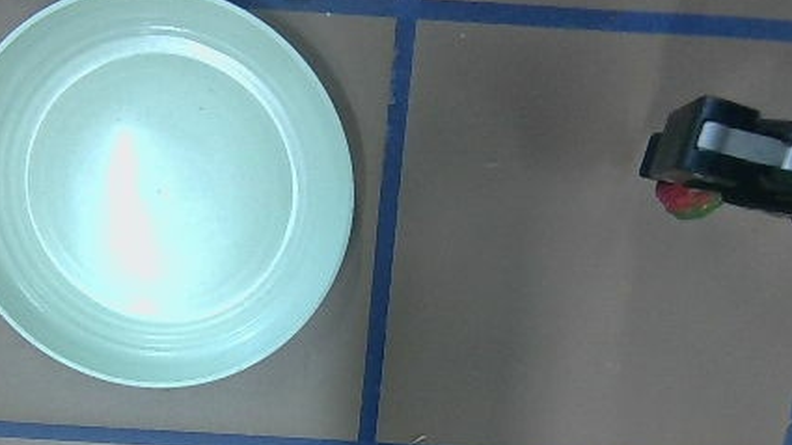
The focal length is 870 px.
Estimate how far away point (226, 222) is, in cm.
44.7
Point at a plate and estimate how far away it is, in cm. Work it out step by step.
Position in the image: (153, 192)
Edges: (5, 39), (296, 330)
Size in pixels = √((296 − 5)² + (330 − 39)²) = 412 px
Real size ≈ 19.6 cm
Depth = focal length × real size ÷ size in pixels = 870 × 19.6 ÷ 412 = 41.4 cm
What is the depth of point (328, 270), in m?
0.439
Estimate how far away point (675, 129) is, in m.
0.332
